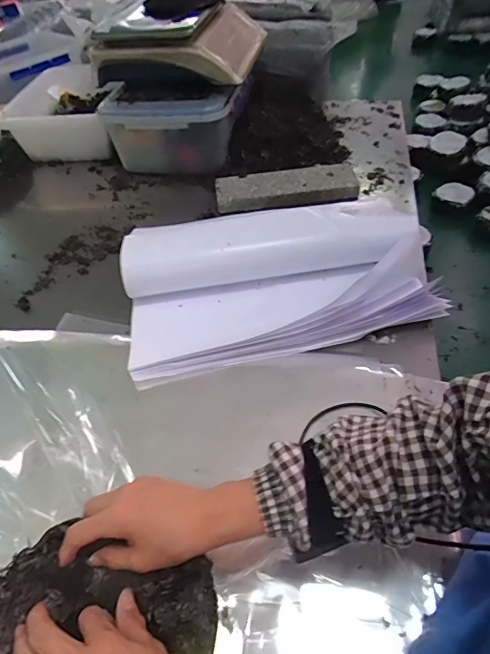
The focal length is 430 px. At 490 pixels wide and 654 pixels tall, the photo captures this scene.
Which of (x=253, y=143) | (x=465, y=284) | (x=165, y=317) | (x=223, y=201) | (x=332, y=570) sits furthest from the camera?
(x=465, y=284)

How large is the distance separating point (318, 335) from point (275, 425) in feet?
0.494

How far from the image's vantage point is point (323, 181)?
0.915m

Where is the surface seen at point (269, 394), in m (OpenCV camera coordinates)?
(0.035, 0.095, 0.602)

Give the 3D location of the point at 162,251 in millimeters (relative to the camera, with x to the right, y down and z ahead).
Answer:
(-136, -124, 710)

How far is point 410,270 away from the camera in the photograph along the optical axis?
0.702m

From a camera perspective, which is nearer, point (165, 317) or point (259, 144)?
point (165, 317)

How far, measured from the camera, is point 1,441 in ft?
1.824

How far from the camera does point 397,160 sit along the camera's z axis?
988 millimetres

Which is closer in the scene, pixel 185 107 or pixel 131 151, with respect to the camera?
pixel 185 107

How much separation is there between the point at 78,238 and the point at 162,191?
22.5 centimetres

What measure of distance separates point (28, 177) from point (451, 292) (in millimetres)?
1439

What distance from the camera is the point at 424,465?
33.7 centimetres

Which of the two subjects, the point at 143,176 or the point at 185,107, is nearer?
the point at 185,107

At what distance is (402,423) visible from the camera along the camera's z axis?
0.367 m

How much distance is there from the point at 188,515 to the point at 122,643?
3.91 inches

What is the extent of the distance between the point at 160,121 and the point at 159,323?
49.9cm

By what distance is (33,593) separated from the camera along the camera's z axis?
0.381 m

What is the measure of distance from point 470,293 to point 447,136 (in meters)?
0.953

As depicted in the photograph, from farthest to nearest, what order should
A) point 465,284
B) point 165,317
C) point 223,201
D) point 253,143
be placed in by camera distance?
point 465,284 → point 253,143 → point 223,201 → point 165,317

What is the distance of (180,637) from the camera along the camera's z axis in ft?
1.134

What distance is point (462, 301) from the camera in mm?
1563

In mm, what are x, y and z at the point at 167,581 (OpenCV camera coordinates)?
(-68, 224, 379)
